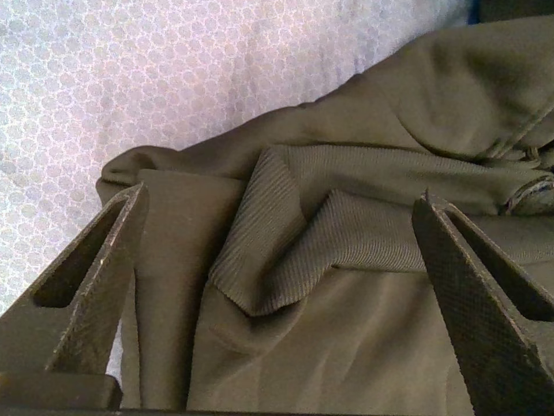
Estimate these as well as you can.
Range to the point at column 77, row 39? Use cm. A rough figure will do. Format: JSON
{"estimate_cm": 18}

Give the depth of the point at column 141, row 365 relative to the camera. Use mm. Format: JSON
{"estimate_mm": 170}

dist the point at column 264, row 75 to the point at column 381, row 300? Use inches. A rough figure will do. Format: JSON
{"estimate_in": 6}

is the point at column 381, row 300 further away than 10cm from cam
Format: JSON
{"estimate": true}

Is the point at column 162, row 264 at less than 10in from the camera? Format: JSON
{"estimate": true}

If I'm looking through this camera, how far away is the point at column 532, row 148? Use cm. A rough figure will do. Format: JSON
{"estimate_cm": 23}

